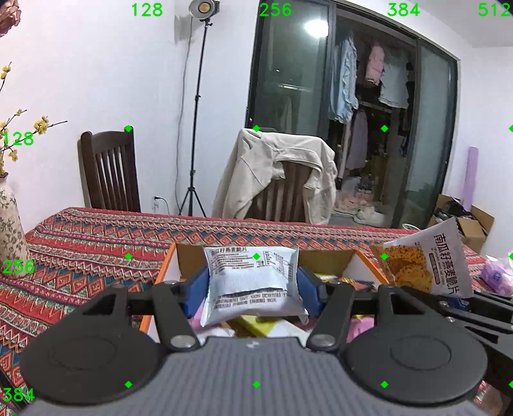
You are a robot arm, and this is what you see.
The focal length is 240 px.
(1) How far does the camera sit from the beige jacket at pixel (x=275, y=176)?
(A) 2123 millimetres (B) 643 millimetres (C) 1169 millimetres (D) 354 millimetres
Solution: (C)
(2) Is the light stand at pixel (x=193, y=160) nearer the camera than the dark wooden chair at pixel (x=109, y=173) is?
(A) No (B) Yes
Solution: (A)
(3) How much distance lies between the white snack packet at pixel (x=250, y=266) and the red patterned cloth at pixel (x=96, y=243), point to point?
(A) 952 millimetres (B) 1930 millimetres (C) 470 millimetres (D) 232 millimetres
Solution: (C)
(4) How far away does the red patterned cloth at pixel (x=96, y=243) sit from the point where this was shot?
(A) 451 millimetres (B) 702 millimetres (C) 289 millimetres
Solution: (A)
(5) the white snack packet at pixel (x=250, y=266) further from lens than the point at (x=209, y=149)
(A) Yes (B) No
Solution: (B)
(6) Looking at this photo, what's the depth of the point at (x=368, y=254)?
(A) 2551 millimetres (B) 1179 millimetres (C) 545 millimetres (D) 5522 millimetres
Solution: (C)
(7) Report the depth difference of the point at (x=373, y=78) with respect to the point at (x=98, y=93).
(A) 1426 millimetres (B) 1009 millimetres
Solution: (A)
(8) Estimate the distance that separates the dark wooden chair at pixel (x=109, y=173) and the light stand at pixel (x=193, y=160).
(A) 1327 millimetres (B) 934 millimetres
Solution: (B)
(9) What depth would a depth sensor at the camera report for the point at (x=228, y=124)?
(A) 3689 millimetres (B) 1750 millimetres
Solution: (B)
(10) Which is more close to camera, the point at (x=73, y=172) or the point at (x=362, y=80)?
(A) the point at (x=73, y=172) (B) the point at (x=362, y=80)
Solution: (A)
